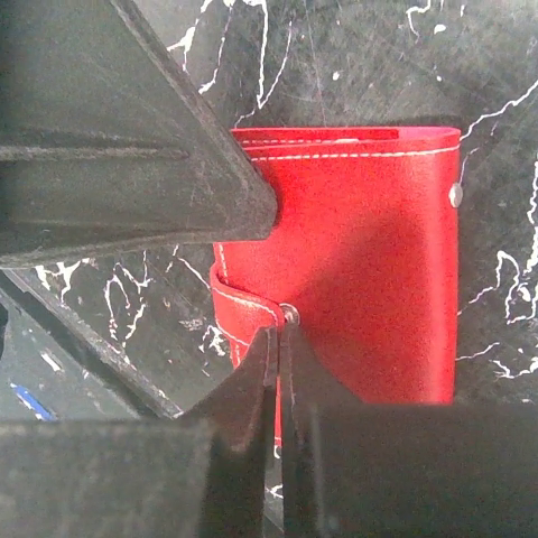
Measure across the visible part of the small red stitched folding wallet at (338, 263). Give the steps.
Real size ≈ 7.5 cm
Edges: (217, 260), (456, 266)
Size in pixels = √((456 - 217)² + (266 - 260)²) = 239 px
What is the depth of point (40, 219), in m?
0.106
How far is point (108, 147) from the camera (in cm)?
10.2
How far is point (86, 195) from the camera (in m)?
0.109
